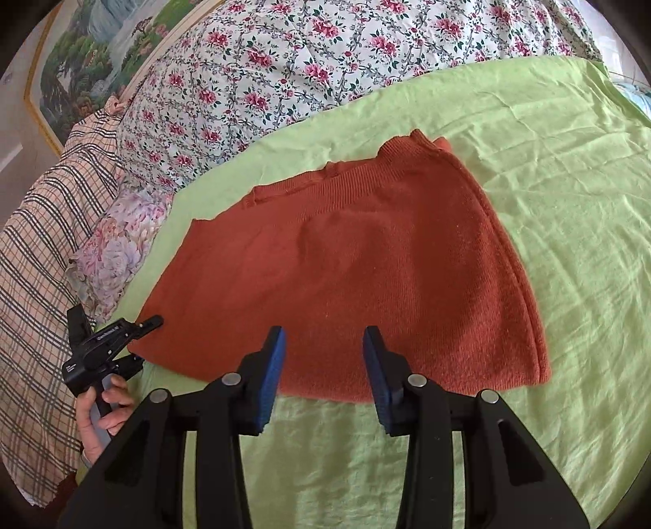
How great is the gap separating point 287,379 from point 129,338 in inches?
9.28

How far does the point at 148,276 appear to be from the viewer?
0.510 m

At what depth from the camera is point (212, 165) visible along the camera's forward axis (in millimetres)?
576

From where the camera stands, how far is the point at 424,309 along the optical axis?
15.1cm

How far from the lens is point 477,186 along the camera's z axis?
0.172m

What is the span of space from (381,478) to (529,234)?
191 mm

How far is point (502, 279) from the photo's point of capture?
12.3cm

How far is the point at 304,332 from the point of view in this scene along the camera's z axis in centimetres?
19.5

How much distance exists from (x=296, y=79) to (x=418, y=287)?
0.473m

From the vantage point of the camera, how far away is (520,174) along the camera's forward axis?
0.170m

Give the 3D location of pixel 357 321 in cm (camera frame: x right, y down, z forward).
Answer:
(2.5, 3.8, 17.6)

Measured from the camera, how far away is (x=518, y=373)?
9.4 centimetres

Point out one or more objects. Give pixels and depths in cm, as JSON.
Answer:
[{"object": "pale flowered pillow", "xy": [116, 240], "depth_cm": 56.0}]

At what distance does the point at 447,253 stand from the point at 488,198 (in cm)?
7.9

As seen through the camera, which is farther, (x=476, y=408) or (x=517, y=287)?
(x=517, y=287)

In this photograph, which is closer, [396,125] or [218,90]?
[396,125]

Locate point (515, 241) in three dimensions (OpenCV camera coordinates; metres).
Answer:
(0.141, -0.020, 0.143)

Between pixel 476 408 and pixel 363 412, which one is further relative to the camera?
pixel 363 412
